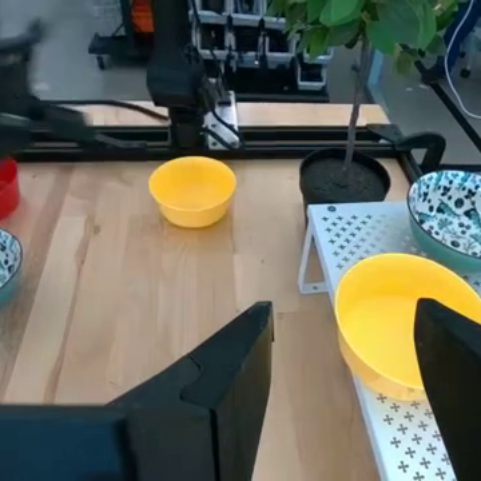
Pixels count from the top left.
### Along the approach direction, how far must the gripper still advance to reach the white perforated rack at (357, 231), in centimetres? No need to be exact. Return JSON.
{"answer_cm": 32}

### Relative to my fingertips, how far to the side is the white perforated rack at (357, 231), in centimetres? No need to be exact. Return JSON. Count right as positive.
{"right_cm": 5}

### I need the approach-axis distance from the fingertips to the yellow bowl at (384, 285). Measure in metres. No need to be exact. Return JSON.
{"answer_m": 0.24}

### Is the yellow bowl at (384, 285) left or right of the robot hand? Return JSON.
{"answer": "right"}

